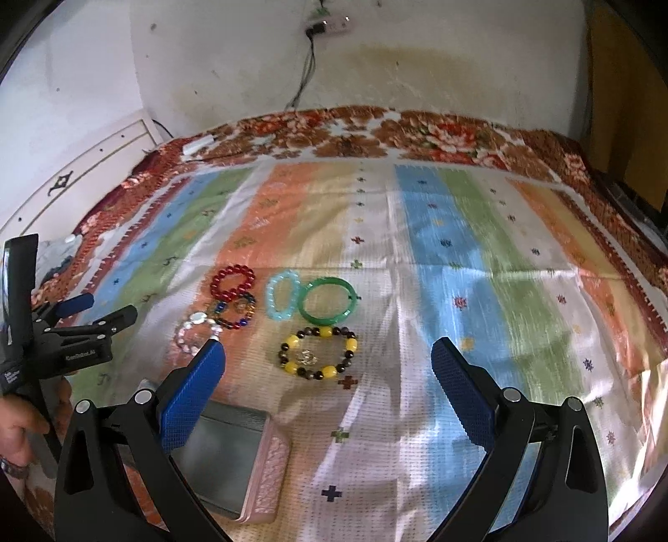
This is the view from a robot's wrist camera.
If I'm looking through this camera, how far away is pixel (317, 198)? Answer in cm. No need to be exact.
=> Roughly 51 centimetres.
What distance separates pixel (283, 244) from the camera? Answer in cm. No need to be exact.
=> Roughly 41 centimetres.
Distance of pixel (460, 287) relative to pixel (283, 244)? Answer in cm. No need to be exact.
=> Roughly 28 centimetres.
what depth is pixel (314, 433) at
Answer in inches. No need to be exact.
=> Roughly 8 inches.
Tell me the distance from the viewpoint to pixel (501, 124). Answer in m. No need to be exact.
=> Roughly 0.75 metres.
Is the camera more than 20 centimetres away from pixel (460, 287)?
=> Yes.
